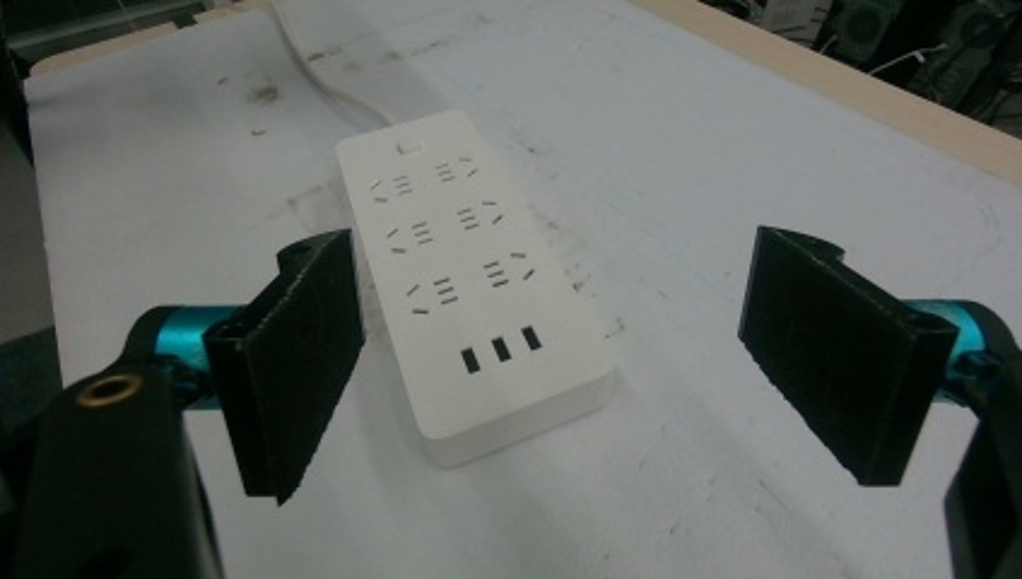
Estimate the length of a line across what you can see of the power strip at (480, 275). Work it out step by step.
Real span: about 8.4 cm
Edge pixels: (384, 308), (551, 252)
Span in the image = sqrt((551 - 384)^2 + (308 - 252)^2) = 176 px
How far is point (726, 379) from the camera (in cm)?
24.2
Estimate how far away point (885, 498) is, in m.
0.205
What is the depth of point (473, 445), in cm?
21.3
